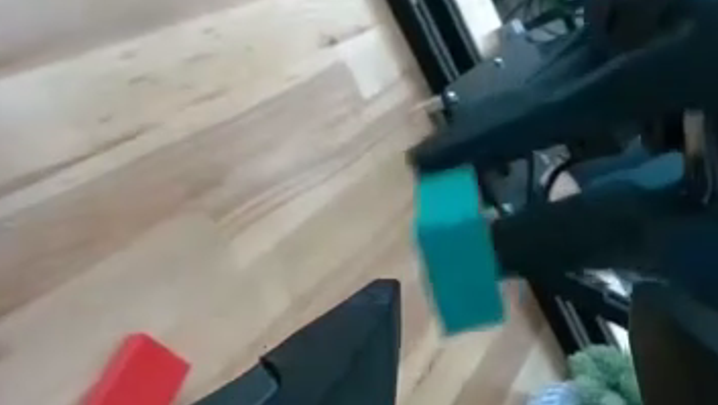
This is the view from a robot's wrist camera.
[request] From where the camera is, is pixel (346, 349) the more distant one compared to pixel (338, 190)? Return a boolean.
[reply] false
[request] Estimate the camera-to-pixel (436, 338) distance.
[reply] approx. 19.0 inches
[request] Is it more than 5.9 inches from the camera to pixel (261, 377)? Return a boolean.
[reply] false
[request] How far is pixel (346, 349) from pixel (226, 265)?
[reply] approx. 11.9 inches
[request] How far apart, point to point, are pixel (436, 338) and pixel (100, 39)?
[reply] approx. 11.4 inches
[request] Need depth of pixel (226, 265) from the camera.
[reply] approx. 14.7 inches
